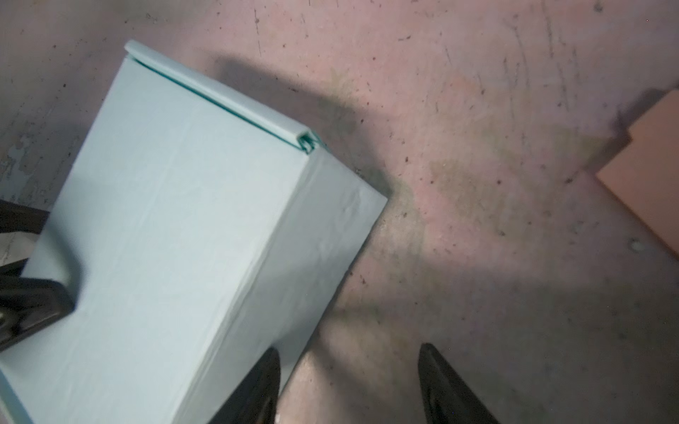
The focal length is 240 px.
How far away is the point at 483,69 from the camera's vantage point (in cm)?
10.4

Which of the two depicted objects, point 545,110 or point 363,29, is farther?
point 363,29

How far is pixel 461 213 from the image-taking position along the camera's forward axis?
100 millimetres

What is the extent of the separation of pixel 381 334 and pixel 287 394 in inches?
2.08

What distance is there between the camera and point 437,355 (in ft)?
0.29

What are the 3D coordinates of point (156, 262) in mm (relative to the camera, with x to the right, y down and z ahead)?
(-70, 14, 89)

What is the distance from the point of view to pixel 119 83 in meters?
0.11

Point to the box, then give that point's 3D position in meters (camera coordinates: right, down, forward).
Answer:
(176, 220), at (-0.063, 0.000, 0.089)

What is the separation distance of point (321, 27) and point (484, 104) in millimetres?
92

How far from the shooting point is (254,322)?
0.09 metres

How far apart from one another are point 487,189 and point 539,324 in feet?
0.17

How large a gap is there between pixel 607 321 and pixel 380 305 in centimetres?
7.9

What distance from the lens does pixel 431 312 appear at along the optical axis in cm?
9.9

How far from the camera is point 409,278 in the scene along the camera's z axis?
4.03 inches

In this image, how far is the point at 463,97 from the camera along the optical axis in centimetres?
10.5

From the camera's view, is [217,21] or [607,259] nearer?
[607,259]

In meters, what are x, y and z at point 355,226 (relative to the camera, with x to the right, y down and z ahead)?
(0.004, 0.002, 0.102)

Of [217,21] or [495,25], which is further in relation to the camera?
[217,21]
